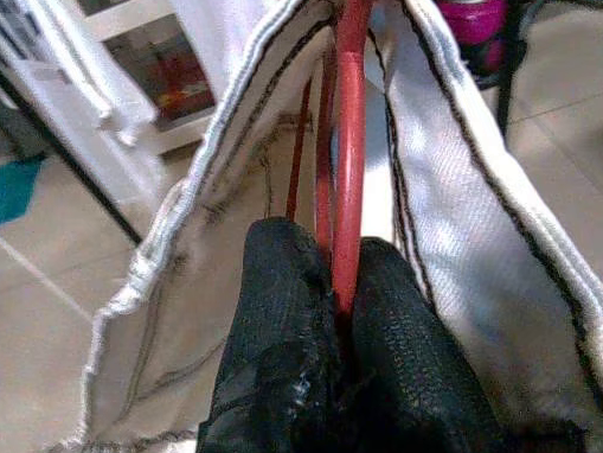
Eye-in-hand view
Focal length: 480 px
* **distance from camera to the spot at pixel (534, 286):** 3.1 in
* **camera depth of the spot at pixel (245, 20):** 22.6 in
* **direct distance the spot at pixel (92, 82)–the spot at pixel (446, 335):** 24.9 in
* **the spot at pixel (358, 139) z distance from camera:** 2.9 in
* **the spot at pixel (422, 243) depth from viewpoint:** 3.8 in
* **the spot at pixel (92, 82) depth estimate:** 23.4 in
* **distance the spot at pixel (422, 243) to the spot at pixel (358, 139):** 1.3 in
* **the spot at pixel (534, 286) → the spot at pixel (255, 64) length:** 2.6 in
